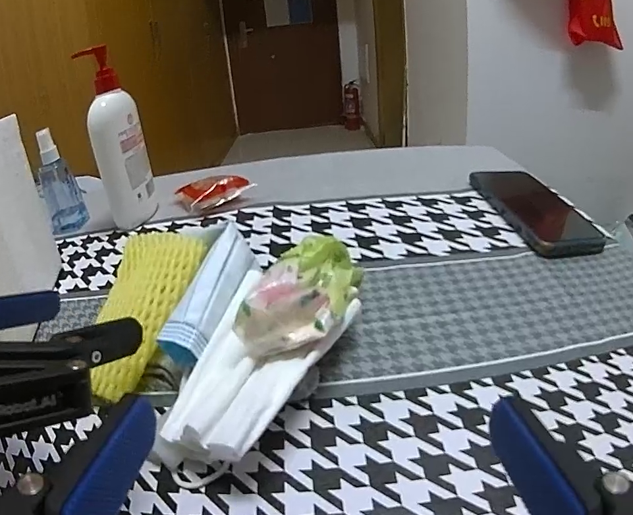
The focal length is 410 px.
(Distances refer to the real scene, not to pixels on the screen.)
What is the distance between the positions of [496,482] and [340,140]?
333.3 cm

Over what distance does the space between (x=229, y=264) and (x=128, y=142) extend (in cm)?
23.6

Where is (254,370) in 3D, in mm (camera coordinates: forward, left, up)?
(178, 28, -51)

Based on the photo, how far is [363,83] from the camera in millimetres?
3247

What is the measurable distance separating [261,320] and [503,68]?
4.330 feet

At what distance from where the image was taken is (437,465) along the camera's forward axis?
6.13 inches

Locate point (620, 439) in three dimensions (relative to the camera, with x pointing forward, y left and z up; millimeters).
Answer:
(144, -153, -88)

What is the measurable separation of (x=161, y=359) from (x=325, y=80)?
12.408ft

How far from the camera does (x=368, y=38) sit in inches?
106.86

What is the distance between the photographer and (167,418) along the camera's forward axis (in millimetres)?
174

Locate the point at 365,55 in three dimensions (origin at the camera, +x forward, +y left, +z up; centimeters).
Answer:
(297.1, -39.3, 164.4)

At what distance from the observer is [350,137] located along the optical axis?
339.4 cm

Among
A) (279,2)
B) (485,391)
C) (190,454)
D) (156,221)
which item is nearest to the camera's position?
(190,454)

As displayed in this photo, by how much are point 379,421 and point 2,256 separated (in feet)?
0.88

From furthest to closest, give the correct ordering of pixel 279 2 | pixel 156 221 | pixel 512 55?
pixel 279 2, pixel 512 55, pixel 156 221

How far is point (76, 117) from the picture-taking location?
126.4 centimetres

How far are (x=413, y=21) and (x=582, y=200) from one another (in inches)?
43.17

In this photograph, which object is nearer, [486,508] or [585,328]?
[486,508]

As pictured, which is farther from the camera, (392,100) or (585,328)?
(392,100)

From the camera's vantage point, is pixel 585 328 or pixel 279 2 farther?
pixel 279 2

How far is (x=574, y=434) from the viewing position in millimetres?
154

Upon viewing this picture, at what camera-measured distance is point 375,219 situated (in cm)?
36.3

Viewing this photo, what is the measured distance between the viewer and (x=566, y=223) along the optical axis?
30.7cm
